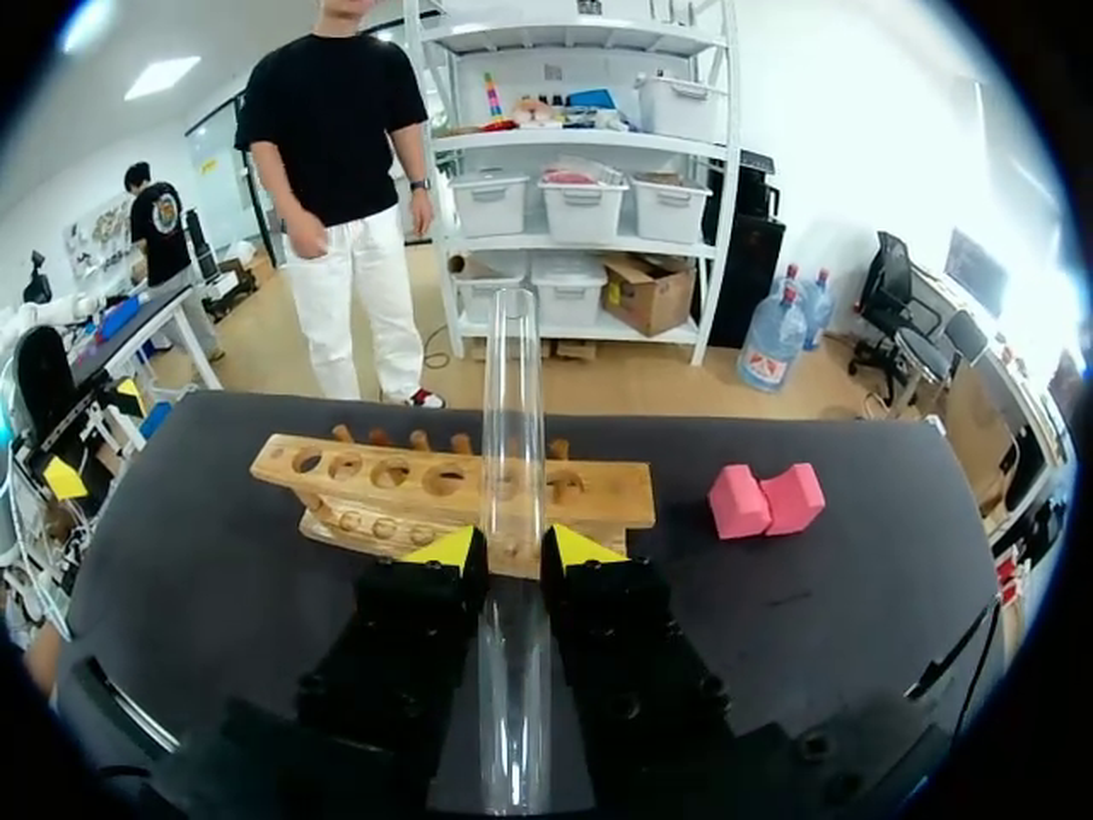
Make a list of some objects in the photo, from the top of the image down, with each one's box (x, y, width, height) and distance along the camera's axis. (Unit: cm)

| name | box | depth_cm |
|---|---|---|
| white metal shelf | [432, 128, 296, 33] | 101.3 |
| white plastic storage bin | [451, 169, 78, 68] | 118.1 |
| white plastic storage bin | [634, 176, 78, 68] | 111.2 |
| white plastic storage bin | [540, 181, 88, 65] | 110.0 |
| white metal shelf | [447, 210, 270, 50] | 125.7 |
| black speaker | [692, 214, 94, 134] | 125.9 |
| white plastic storage bin | [453, 251, 76, 74] | 148.9 |
| white plastic storage bin | [531, 253, 77, 80] | 139.6 |
| cardboard box | [603, 255, 92, 82] | 132.5 |
| large blue water bottle | [804, 268, 29, 82] | 141.2 |
| large blue water bottle | [738, 285, 70, 108] | 121.6 |
| white metal shelf | [459, 311, 239, 34] | 152.5 |
| pink block | [760, 465, 65, 71] | 20.5 |
| pink block | [709, 465, 63, 75] | 20.6 |

